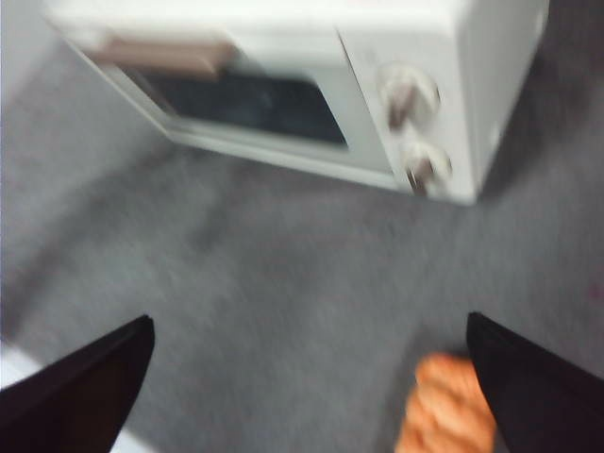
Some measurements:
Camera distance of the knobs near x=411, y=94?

24.2 cm

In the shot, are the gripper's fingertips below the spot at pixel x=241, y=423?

no

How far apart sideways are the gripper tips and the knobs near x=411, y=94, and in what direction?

5.7 cm right

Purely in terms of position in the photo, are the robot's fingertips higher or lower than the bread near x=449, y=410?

higher

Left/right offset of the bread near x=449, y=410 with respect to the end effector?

8.7 cm right

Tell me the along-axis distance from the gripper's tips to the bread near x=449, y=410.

10.3 cm

